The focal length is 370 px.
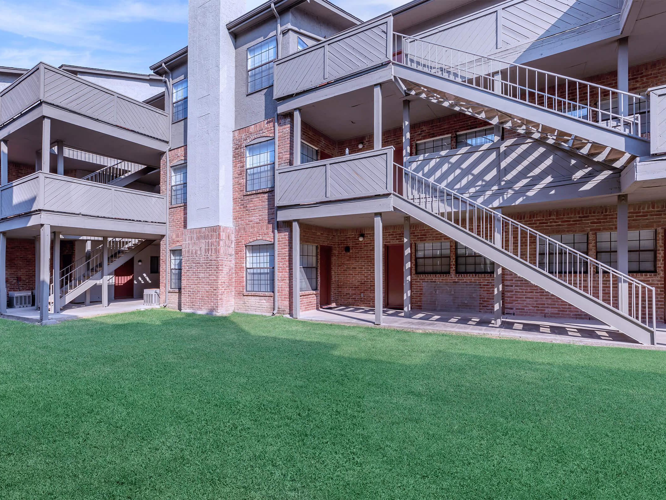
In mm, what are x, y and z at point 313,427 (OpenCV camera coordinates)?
(-213, 1841, 3789)

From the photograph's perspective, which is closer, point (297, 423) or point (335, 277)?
point (297, 423)

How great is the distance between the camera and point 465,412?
420 cm

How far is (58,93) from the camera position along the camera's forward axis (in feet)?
35.6

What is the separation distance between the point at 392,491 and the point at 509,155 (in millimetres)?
8838

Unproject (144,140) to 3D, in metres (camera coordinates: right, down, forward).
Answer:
(-7.16, -4.15, 13.54)

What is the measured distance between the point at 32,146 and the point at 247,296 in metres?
9.89

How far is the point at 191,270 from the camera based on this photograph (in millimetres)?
13045

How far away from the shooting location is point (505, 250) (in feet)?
31.3

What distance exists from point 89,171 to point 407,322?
15.9 m

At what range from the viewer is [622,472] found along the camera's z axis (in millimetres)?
3065

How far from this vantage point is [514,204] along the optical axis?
9.33m

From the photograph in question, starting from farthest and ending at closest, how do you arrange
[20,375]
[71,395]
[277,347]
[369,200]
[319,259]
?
[319,259], [369,200], [277,347], [20,375], [71,395]

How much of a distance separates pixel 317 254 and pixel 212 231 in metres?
3.83

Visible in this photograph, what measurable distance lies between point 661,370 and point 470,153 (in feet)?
20.5

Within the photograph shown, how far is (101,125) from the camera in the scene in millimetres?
12063

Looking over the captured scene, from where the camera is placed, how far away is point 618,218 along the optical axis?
28.0 feet

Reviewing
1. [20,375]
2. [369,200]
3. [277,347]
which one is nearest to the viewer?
[20,375]

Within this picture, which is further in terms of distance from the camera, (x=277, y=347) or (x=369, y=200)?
(x=369, y=200)

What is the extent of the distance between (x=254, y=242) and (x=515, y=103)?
857cm

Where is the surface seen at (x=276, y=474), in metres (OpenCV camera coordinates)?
(-0.47, 1.83, 2.97)

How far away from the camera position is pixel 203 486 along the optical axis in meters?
2.79

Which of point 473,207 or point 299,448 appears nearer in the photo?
point 299,448
